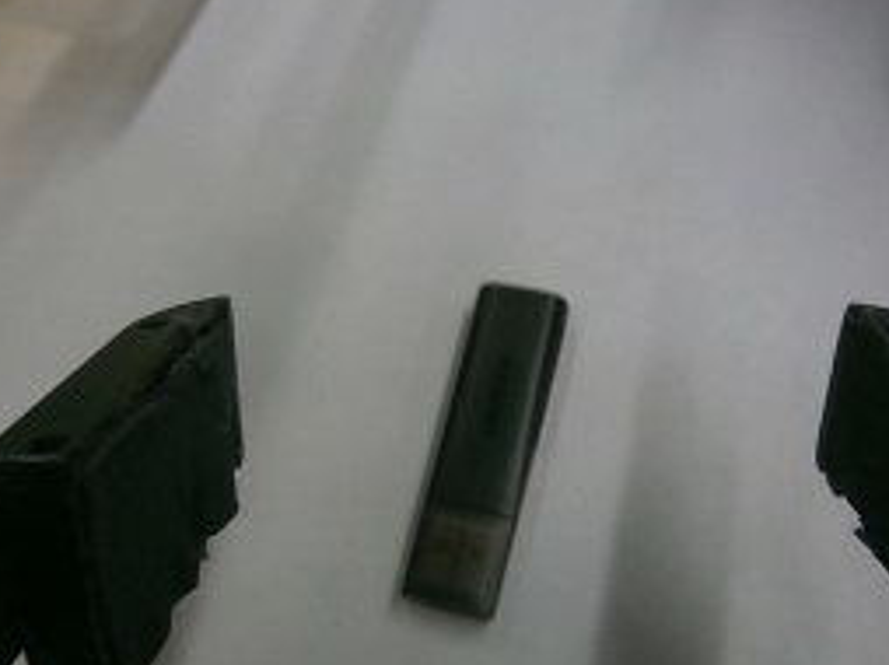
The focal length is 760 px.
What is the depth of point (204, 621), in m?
0.129
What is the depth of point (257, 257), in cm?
16.8
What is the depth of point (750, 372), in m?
0.148
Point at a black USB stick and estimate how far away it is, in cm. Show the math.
Position in the image: (491, 439)
Opposite edges: (444, 611), (524, 289)
Apparent span = sqrt((524 - 444)^2 + (611 - 289)^2) = 332 px
Actual span: about 6.1 cm
Depth = focal length * actual span / apparent span = 760 * 6.1 / 332 = 14.0 cm
